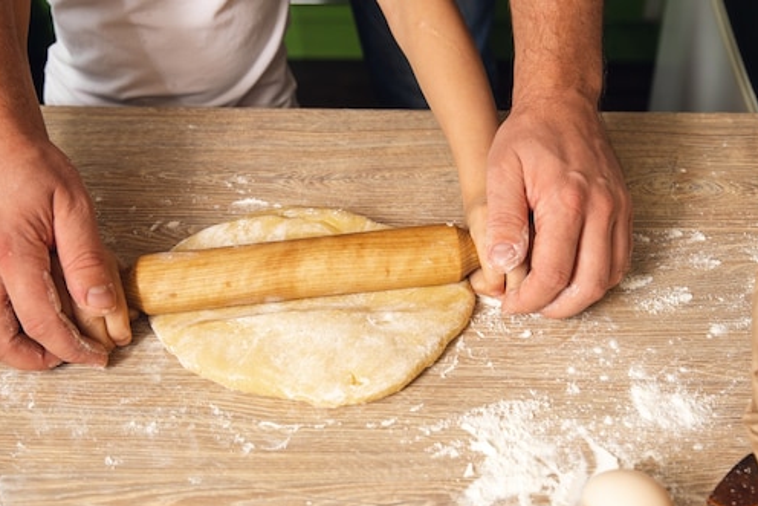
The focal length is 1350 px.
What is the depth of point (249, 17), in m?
1.070
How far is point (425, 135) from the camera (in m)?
1.004
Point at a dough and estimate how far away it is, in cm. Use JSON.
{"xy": [315, 327], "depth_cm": 87.0}
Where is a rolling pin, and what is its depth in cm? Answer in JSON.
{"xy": [298, 268], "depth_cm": 87.0}
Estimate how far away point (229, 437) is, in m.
0.831
